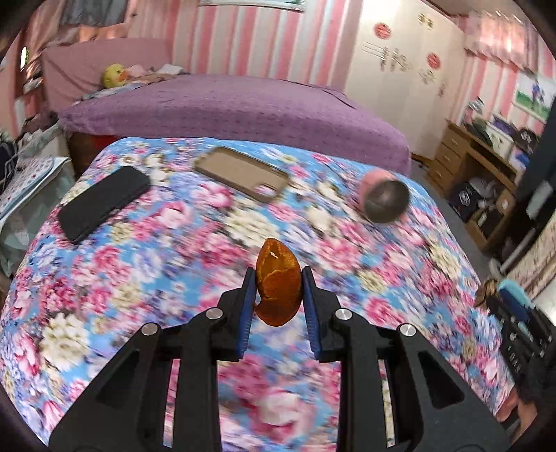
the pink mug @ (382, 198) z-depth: 11.5 in
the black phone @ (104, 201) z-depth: 8.5 in
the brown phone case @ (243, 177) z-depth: 12.4 in
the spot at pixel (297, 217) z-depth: 11.0 in
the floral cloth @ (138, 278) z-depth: 6.8 in
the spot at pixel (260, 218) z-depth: 10.5 in
